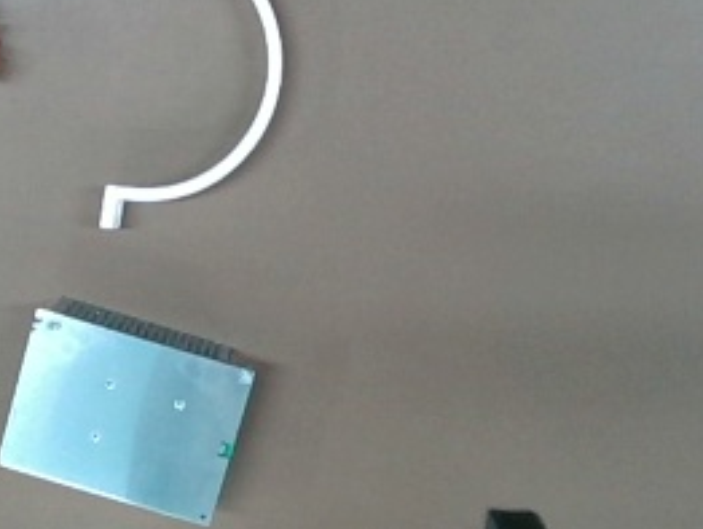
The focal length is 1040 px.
(1) Less than 0.4 meters between the lens and the spot at (390, 272)? Write 1 for yes and 0 for no.
Solution: 0
(2) the depth at the spot at (304, 358)? Answer in a sentence.
Solution: That's 0.637 meters.
(3) depth from camera for the spot at (46, 111)
Tell me briefly.
Solution: 0.598 meters, roughly.
